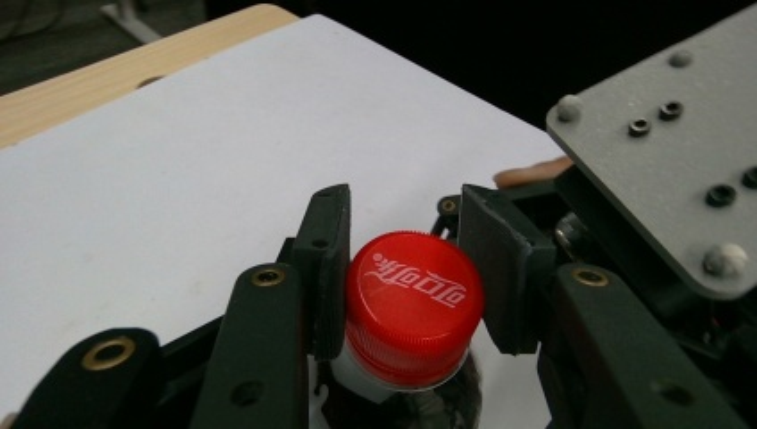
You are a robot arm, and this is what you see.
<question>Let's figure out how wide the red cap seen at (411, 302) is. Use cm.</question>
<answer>Around 3.1cm</answer>
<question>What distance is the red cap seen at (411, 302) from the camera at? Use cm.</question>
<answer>Around 9.7cm</answer>
